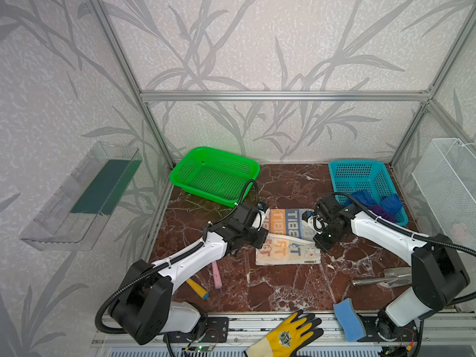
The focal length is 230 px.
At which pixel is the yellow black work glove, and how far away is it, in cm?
(281, 348), 70.1 cm
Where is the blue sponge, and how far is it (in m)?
(355, 328), 0.724 m
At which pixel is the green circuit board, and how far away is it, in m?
(194, 349), 0.717 m
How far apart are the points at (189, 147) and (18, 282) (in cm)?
80.5
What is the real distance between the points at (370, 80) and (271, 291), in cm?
90.7
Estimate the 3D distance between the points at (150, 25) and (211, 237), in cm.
74.3
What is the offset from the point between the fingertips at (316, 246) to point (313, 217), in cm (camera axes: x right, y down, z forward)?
-2.3, -12.0, -6.8
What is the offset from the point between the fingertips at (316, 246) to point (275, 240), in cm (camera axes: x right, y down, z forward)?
-15.2, -2.0, 2.0
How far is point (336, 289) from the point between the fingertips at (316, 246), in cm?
16.2
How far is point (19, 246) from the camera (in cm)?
53.0
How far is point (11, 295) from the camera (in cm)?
51.4
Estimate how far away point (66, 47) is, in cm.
64.7
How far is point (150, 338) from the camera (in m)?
0.44
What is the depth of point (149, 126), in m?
1.05
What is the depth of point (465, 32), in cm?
78.2
